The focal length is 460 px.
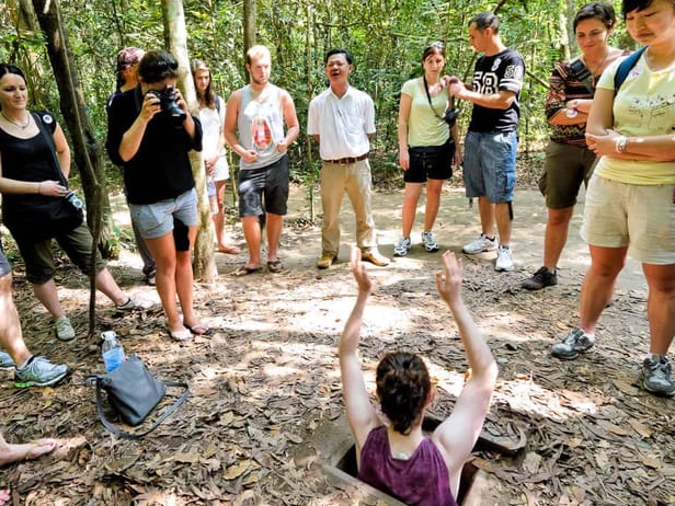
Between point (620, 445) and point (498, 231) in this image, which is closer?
point (620, 445)

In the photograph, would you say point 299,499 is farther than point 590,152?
No

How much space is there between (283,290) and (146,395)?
1981 millimetres

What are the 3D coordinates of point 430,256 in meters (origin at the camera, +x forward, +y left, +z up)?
(5.31, -0.98, -0.02)

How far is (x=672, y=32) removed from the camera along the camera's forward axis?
2.43m

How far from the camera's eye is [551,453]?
97.5 inches

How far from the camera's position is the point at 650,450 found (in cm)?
254

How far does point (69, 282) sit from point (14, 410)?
7.01 ft

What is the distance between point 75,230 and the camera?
329 cm

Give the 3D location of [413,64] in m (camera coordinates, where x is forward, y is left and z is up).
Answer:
(9.54, -1.51, 3.92)

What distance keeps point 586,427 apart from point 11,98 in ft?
12.8

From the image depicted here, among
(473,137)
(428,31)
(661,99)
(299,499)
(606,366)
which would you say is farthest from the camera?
(428,31)

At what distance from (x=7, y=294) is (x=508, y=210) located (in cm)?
432

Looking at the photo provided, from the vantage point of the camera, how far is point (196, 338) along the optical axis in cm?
331

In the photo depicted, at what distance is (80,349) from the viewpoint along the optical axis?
3.17 metres

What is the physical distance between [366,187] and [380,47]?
564cm

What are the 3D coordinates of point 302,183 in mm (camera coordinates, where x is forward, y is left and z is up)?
(9155, 740, 1415)

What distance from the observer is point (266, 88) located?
14.7 feet

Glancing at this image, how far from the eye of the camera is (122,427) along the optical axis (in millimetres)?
2418

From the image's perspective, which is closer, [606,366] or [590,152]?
[606,366]

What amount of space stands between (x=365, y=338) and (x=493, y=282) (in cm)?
168

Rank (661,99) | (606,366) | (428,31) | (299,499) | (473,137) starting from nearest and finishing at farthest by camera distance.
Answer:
1. (299,499)
2. (661,99)
3. (606,366)
4. (473,137)
5. (428,31)

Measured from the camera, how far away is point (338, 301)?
13.2ft
